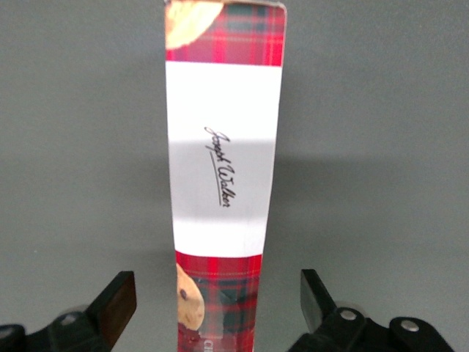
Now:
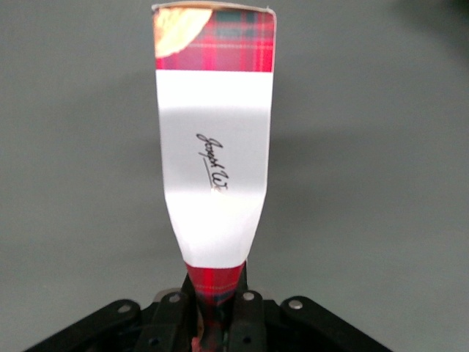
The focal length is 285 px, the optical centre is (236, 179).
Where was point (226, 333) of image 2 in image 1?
moved
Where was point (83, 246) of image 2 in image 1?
[94, 210]
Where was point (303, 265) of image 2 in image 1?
[363, 267]
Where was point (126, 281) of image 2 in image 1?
[139, 261]
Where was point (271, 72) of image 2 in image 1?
moved
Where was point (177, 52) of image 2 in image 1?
moved
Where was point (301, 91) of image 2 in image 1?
[400, 31]
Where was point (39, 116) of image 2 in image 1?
[63, 31]
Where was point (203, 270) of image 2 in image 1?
moved
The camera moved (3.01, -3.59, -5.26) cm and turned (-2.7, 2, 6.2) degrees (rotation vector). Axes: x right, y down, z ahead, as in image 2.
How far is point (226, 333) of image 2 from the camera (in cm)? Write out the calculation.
Match in image 1: it moved, so can't triangulate
Estimated depth ≈ 12.6 cm
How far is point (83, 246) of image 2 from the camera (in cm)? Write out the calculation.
Match in image 1: (94, 210)
Lens distortion: small
Without the rotation = (94, 210) rotated by (2.7, -2, -6.2) degrees = (86, 213)
Disparity in y = 213 - 246 = -33 px
Pixels from centre = 213 - 179 = 34 px
Depth = (focal length · move down - pixels from centre · move ahead) / disparity = (285 · (-3.59) - 34 · (-5.26)) / (-33) = (-1023.15 - (-178.84)) / (-33) = -844.31 / (-33) = 25.6 cm
